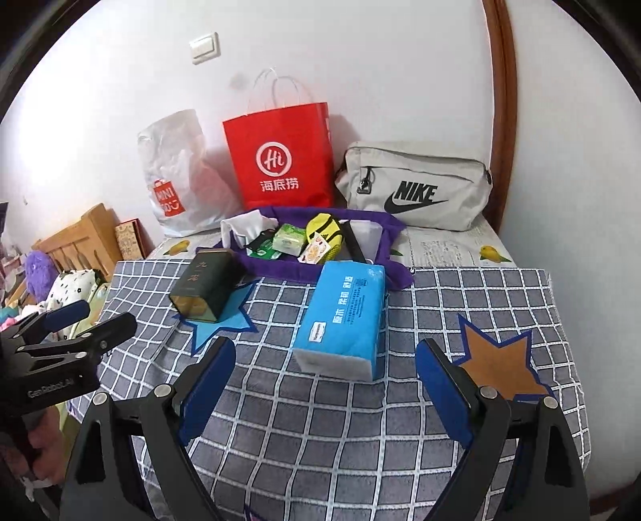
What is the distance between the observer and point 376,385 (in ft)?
0.859

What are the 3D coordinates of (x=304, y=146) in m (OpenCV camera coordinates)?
(-0.046, -0.276, 0.487)

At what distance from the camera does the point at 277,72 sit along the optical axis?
0.471 meters

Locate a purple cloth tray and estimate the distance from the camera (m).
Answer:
(289, 271), 0.410 m

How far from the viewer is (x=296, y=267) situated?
40.0 centimetres

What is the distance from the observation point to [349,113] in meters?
0.539

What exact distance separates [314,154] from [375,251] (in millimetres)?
254

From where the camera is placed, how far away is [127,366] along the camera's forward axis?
0.291 meters

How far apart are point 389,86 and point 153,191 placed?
0.665 metres

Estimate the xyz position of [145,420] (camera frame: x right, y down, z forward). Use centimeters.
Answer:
(-5.5, 4.5, 5.0)

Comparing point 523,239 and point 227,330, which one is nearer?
point 227,330

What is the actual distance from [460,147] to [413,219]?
30.7 cm

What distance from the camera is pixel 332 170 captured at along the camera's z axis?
0.582 metres

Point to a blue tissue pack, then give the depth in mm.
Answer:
(345, 317), 278 mm

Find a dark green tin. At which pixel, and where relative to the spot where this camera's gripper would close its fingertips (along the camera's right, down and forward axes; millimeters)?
[206,287], offset (-182, -15, 215)

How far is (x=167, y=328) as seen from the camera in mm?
357

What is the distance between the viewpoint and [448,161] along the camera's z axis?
1.523 feet

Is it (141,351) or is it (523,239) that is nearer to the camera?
(141,351)

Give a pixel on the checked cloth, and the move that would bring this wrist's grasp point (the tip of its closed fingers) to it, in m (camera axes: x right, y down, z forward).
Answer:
(341, 433), offset (0.015, 0.135, 0.094)

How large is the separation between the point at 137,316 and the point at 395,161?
633 mm

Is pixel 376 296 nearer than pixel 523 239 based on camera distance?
Yes
